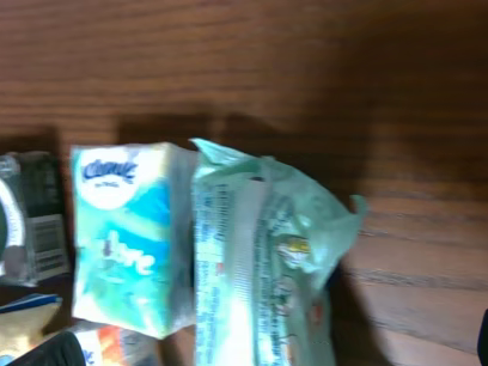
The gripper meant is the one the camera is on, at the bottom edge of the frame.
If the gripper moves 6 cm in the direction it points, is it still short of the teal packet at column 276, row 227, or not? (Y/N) N
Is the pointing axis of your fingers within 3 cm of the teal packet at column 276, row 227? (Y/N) Y
